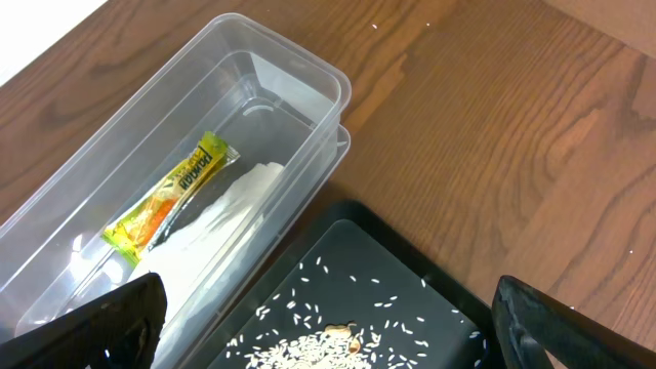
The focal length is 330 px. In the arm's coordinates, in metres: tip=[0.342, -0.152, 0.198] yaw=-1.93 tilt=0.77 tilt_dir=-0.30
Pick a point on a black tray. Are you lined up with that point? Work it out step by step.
Black tray: pixel (363, 251)
Going straight down, the gripper lands at: (340, 302)
Offset right in the image ≈ 0.021 m
Offset up in the image ≈ 0.043 m
Image right, in the arm's axes = (cos(yaw), sin(yaw)) = (cos(-1.93), sin(-1.93)) = (-0.352, -0.936)
Image up, in the arm's axes = (-sin(yaw), cos(yaw)) = (0.936, -0.352)
Move = offset right × image right + offset up × image up = 0.021 × (-0.352, -0.936) + 0.043 × (0.936, -0.352) = (0.033, -0.035) m
Target = tip + move = (0.342, -0.152) + (0.033, -0.035) = (0.375, -0.187) m
Length of the move = √(0.033² + (-0.035)²) = 0.048 m
Lined up (within 0.02 m)? 0.048 ≥ 0.02, so no
